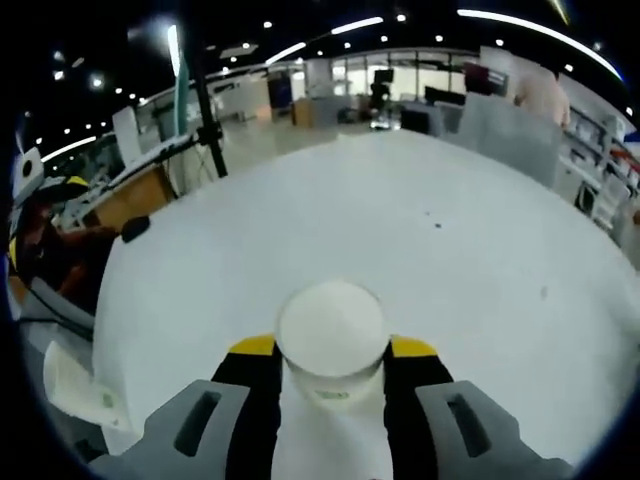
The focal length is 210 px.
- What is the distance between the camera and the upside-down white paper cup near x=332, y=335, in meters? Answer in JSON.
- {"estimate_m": 0.084}
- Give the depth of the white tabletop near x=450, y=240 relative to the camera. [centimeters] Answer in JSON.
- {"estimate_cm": 27.3}
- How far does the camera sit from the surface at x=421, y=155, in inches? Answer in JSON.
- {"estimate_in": 22.3}
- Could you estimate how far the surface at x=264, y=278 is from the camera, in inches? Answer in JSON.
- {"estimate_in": 9.6}
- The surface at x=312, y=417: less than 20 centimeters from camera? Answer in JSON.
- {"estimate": true}
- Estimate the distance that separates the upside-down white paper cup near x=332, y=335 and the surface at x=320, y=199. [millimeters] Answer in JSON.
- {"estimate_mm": 318}
